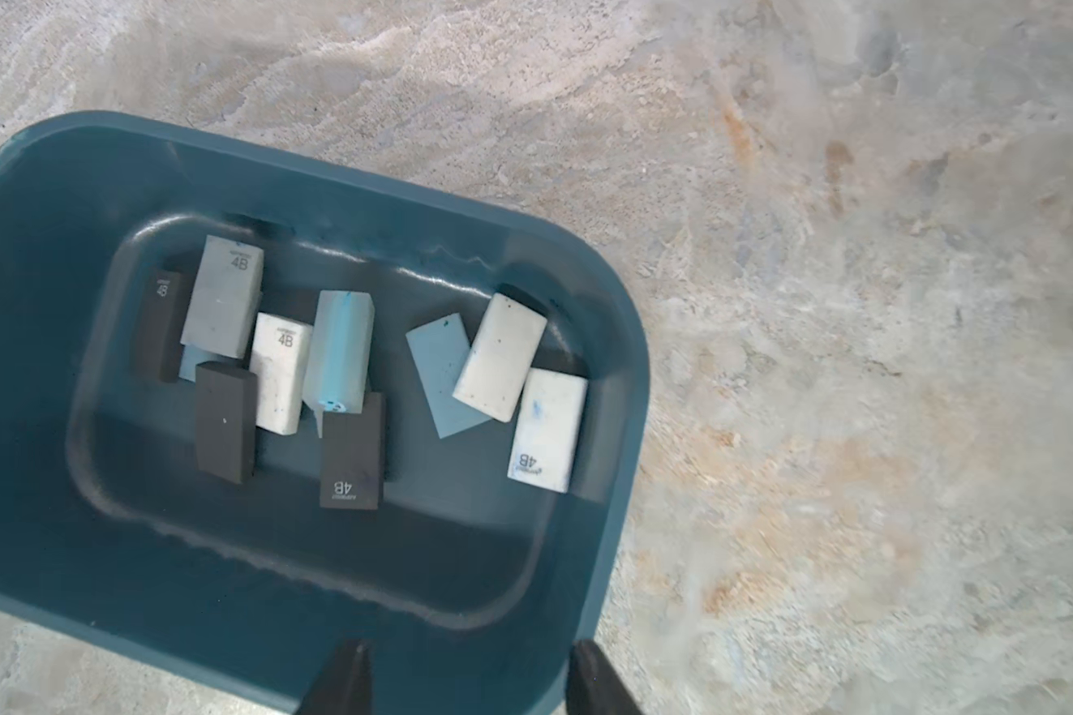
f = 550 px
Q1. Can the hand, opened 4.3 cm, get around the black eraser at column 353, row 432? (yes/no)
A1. yes

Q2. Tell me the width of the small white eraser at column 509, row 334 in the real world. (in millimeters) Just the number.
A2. 25

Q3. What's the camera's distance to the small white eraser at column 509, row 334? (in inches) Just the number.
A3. 8.8

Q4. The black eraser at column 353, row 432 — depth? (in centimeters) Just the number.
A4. 22.2

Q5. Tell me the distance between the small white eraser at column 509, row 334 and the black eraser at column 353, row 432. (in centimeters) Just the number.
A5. 7.3

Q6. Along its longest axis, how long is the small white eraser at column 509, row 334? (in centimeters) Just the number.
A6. 4.4

